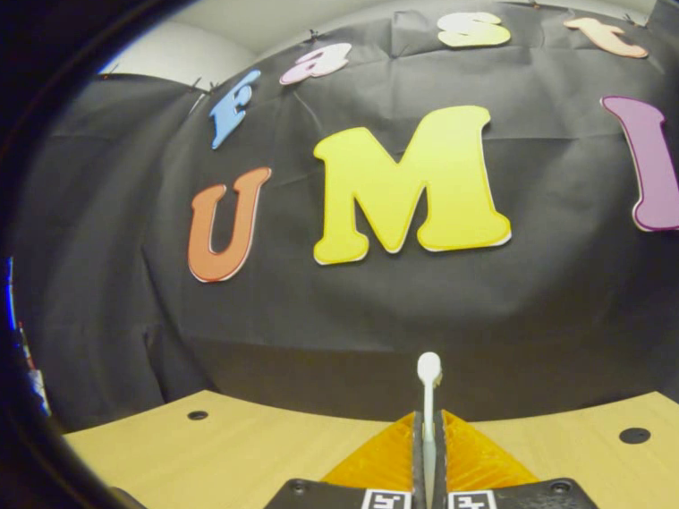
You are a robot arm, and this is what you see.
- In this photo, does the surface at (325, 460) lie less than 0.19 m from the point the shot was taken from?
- no
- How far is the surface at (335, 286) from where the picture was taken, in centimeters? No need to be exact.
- About 52 cm.
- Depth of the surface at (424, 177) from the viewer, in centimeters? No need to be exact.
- Somewhere near 47 cm.
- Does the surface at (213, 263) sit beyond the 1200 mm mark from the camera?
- no
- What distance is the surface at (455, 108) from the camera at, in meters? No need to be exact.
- The surface at (455, 108) sits about 0.46 m away.
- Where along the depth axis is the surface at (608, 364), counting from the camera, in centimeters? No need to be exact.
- I'd say 28 cm.
